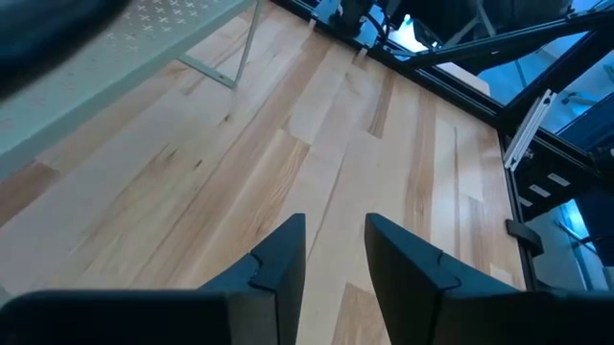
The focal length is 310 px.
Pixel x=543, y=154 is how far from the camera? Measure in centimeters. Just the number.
61.5
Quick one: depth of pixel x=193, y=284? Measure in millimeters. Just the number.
250
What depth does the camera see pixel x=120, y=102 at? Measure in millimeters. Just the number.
324
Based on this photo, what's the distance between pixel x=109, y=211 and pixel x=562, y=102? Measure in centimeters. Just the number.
433.5
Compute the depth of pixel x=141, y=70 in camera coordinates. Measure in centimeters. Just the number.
18.0
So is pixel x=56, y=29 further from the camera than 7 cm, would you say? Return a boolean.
True
